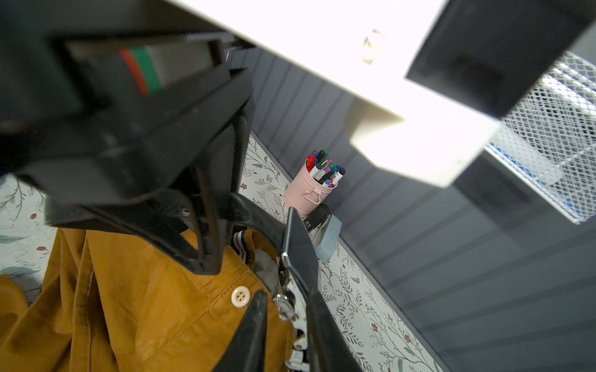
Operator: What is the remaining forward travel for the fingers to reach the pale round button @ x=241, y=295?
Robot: Looking down the gripper's axis, the fingertips are behind the pale round button @ x=241, y=295 by 51 mm.
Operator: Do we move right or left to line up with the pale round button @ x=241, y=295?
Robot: For alignment with the pale round button @ x=241, y=295, the direction of travel is left.
